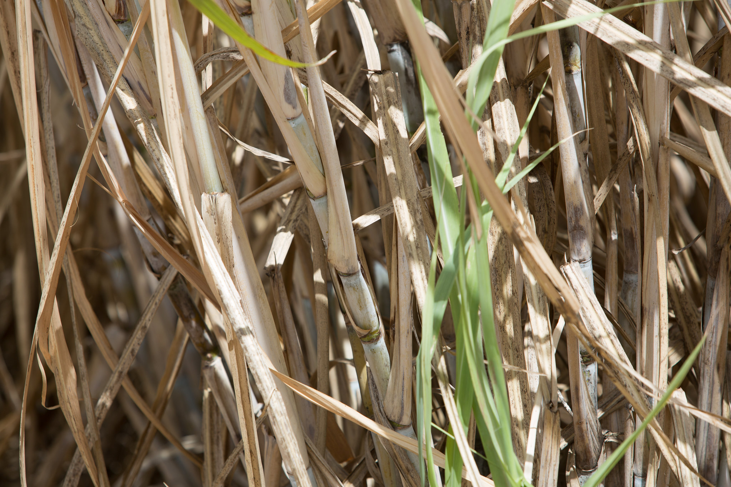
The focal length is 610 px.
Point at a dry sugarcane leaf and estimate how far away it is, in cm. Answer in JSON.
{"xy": [401, 177], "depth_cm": 72.3}
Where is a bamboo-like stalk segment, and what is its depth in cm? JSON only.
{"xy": [576, 242], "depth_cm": 76.7}
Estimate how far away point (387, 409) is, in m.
0.771
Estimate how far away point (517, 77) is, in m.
0.856
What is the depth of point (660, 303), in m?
0.766
